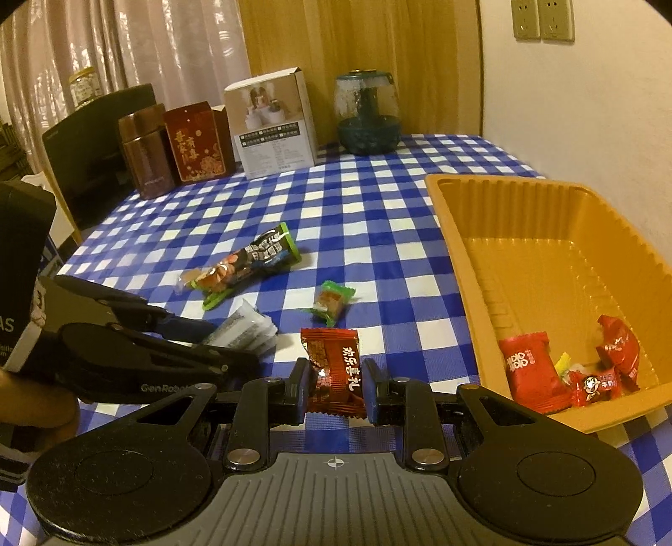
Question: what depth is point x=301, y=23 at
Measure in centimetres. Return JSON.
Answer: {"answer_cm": 45.7}

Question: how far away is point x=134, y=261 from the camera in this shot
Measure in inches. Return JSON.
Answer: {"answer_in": 14.9}

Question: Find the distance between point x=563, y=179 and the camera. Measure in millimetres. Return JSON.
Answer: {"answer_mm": 379}

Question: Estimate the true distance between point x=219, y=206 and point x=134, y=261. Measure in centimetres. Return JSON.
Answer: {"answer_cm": 16.4}

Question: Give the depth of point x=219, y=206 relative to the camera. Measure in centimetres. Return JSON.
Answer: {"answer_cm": 47.1}

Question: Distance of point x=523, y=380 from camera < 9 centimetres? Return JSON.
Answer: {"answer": false}

